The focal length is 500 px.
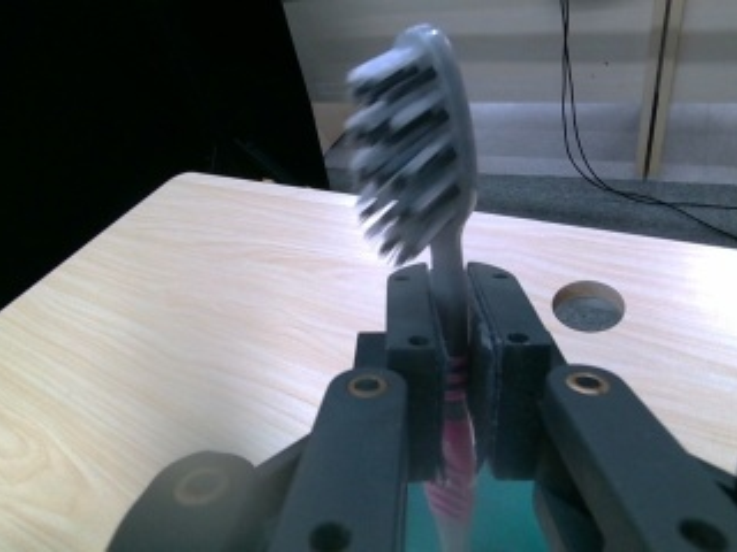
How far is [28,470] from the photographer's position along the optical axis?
38.0cm

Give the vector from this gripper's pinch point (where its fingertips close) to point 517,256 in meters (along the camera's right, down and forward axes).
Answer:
(0.106, -0.022, 0.292)

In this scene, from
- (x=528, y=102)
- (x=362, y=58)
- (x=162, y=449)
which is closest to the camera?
(x=162, y=449)

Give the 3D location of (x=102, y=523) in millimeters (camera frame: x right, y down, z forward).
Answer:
(-169, 159, 331)

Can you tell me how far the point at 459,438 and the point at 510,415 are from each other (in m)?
0.024

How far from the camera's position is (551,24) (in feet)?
4.032

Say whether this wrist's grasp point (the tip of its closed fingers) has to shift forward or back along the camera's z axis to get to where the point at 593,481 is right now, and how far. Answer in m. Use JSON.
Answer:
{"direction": "back", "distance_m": 0.056}

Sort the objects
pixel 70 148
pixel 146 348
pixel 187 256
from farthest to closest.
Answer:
pixel 70 148, pixel 187 256, pixel 146 348

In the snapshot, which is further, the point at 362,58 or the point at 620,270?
the point at 362,58

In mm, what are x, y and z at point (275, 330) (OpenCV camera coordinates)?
(-75, 44, 417)

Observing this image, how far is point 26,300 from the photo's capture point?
55.1 cm

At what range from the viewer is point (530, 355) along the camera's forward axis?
7.6 centimetres

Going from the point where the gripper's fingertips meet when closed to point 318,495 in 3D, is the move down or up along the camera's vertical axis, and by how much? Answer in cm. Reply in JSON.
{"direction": "down", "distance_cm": 1.7}

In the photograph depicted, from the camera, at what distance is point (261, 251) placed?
19.81 inches

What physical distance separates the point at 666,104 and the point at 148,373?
1.362 m

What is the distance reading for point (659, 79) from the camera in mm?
1210

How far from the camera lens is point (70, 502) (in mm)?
349

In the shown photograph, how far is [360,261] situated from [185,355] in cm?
16.7

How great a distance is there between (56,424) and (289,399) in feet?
0.639

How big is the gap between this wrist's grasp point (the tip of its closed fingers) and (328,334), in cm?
29.3

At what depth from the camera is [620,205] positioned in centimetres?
138.8

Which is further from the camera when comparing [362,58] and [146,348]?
[362,58]

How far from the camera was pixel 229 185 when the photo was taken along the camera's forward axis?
621mm

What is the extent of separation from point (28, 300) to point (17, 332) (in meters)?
0.049

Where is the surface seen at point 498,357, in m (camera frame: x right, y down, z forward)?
(0.020, 0.013, 0.077)

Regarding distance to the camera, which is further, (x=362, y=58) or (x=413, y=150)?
(x=362, y=58)

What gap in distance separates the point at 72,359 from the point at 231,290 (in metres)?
0.149
